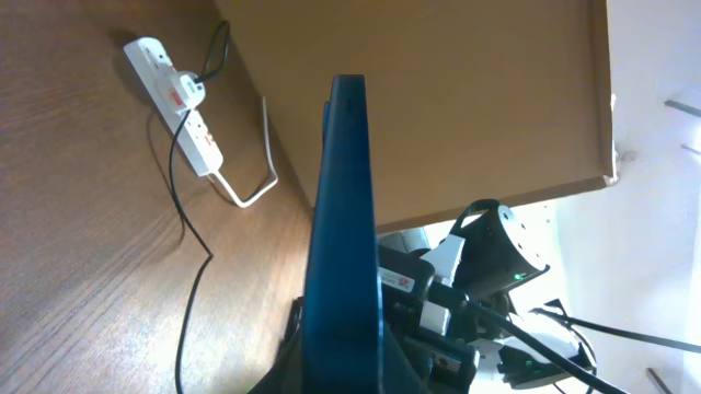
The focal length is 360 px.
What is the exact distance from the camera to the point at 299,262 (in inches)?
33.25

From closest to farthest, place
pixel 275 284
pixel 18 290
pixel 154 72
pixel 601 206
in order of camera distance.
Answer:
pixel 18 290 → pixel 154 72 → pixel 275 284 → pixel 601 206

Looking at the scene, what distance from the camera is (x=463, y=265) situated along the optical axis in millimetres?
269

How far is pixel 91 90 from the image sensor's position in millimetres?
406

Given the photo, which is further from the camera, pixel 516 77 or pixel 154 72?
pixel 516 77

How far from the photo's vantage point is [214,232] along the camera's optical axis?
1.809 ft

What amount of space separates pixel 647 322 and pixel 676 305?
23.3cm

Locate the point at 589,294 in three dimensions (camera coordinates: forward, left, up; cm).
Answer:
(280.0, -189.8, -77.4)

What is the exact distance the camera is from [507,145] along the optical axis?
870mm

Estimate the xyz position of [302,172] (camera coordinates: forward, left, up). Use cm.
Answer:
(98.5, 13.3, 7.0)

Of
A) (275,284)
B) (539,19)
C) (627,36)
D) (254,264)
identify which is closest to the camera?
(254,264)

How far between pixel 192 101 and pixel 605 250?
3.051 m

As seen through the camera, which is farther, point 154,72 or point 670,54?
point 670,54

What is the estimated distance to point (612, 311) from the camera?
2.830 meters

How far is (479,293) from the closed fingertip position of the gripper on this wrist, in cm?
20.5

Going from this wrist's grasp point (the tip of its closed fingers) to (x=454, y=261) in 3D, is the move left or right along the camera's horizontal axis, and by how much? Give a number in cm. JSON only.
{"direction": "right", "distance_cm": 6.0}

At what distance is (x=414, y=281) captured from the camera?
7.40 inches

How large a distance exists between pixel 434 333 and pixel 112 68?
487 millimetres

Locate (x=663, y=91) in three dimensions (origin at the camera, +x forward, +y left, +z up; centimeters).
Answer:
(218.6, -194.0, 66.1)

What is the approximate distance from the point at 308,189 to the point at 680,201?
2770mm

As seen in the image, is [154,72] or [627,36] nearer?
[154,72]

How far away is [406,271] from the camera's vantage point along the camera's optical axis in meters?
0.192

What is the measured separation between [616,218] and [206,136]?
9.545 feet

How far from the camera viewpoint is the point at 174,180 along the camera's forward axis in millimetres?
499

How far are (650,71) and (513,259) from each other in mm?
2691

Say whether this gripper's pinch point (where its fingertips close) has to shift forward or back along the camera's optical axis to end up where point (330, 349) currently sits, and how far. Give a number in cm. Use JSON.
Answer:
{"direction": "back", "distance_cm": 3.7}

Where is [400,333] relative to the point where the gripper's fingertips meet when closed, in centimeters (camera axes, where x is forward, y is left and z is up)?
(13.4, -3.3, -5.4)
